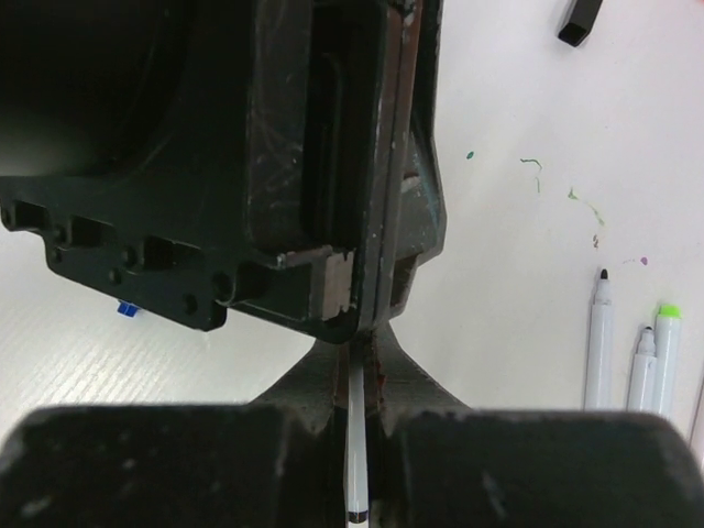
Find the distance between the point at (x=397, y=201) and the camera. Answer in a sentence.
From the viewpoint of this photo, the point at (x=397, y=201) is 77 millimetres away.
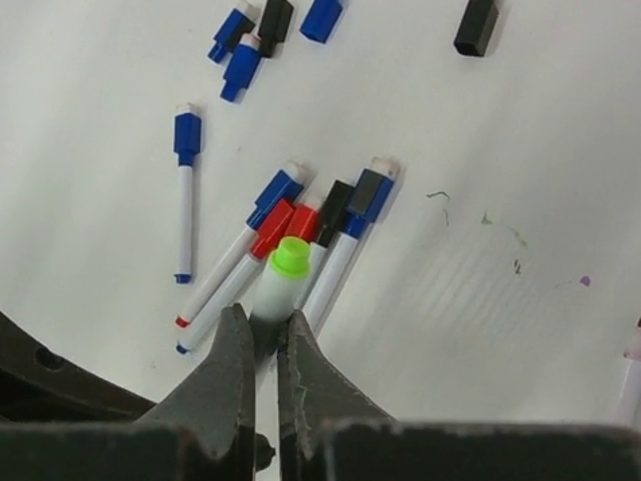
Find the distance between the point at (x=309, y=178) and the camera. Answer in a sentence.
From the viewpoint of this photo, the point at (x=309, y=178) is 313 millimetres away.
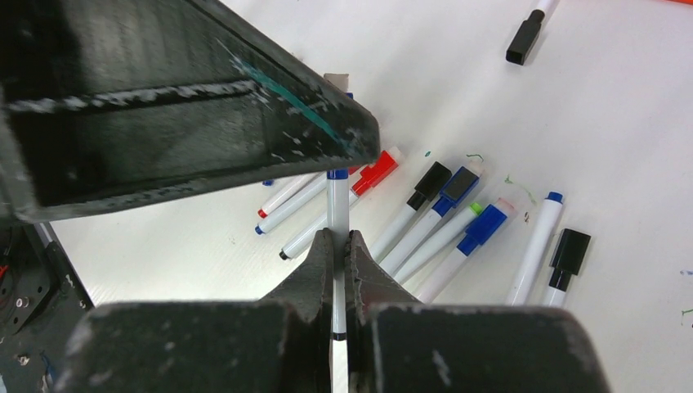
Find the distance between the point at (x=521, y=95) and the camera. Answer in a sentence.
From the viewpoint of this photo, the point at (x=521, y=95) is 227 millimetres away.
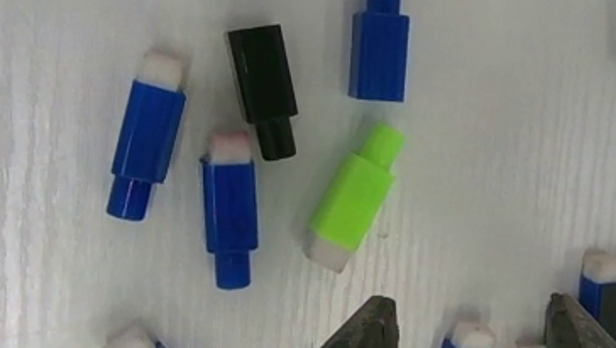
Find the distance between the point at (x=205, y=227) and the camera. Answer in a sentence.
From the viewpoint of this photo, the point at (x=205, y=227) is 195 millimetres away.
